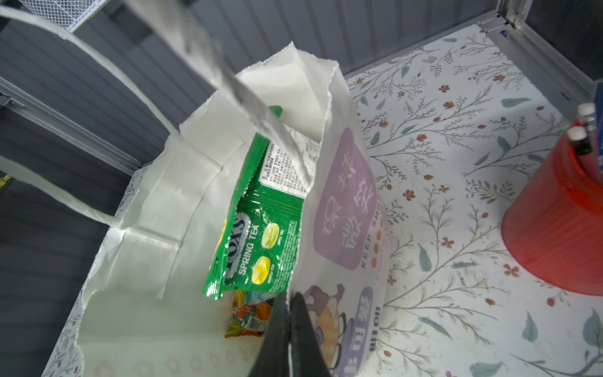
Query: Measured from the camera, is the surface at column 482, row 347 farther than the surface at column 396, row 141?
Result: Nope.
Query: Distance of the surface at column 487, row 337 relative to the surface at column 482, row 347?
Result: My estimate is 1.1 cm.
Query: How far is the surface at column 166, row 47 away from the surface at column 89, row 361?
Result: 58.5 cm or so.
